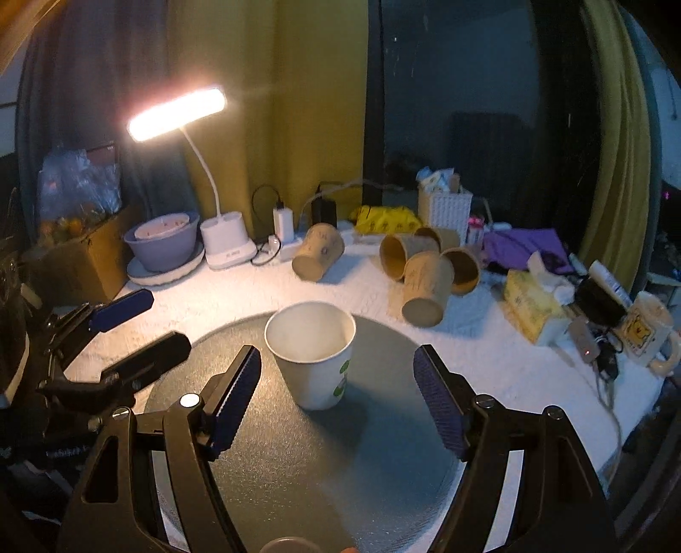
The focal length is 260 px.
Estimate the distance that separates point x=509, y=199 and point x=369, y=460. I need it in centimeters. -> 106.7
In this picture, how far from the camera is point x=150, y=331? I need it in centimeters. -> 29.8
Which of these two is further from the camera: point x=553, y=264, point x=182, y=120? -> point x=553, y=264
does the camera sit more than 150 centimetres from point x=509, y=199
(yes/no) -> No.
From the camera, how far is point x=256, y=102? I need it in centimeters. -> 38.5
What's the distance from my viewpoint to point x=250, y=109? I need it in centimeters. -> 38.6
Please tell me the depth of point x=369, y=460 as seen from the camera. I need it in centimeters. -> 17.3
